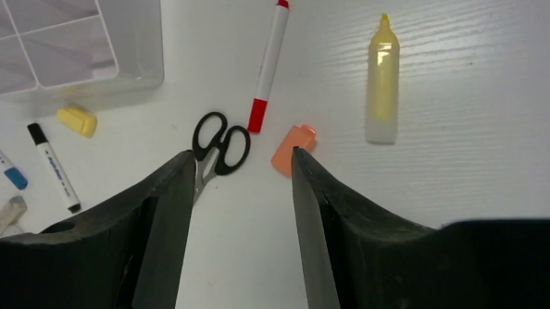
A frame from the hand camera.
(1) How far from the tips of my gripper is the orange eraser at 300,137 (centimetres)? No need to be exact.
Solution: 17cm.
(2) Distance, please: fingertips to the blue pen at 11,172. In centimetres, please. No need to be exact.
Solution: 43cm.
